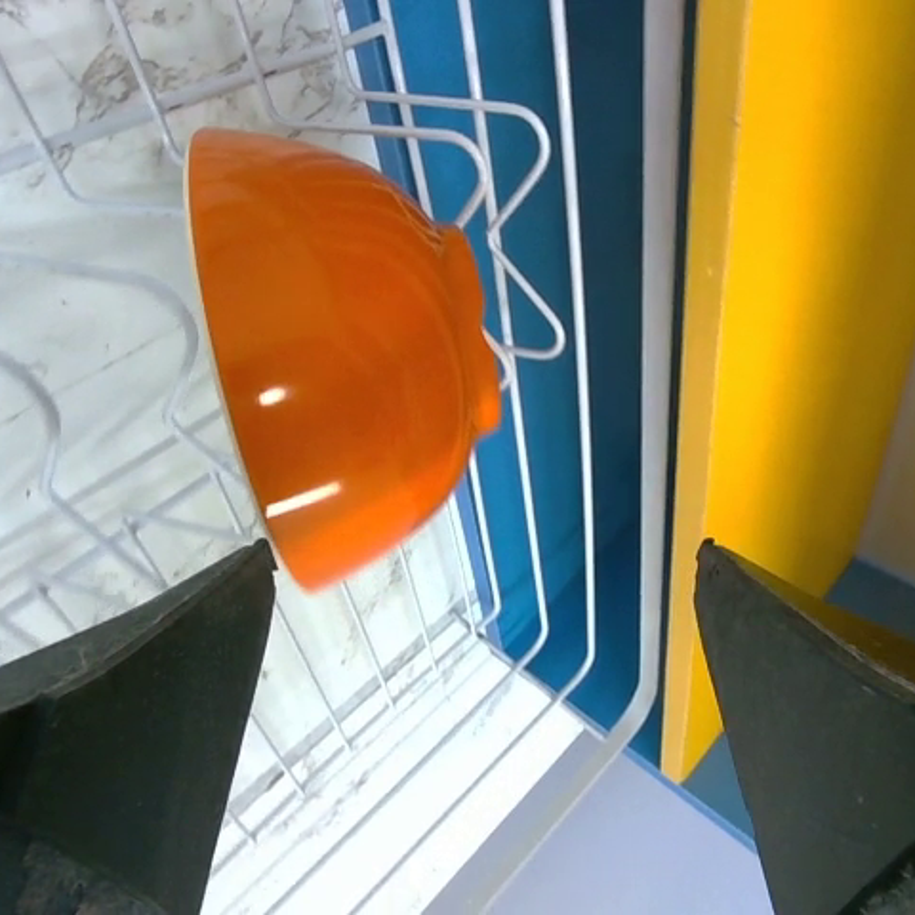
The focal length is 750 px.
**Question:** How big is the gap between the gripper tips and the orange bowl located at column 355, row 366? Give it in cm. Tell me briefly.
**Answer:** My estimate: 4.6 centimetres.

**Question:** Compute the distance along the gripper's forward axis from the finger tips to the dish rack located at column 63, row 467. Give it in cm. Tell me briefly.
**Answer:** 7.0 centimetres more.

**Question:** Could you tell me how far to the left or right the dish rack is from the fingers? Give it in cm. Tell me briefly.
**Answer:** My estimate is 13.2 centimetres left.

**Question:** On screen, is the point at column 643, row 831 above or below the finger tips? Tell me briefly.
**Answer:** The point at column 643, row 831 appears below the finger tips in the 2D image.

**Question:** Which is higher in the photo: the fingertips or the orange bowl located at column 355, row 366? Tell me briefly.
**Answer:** The orange bowl located at column 355, row 366 is higher in the photo.

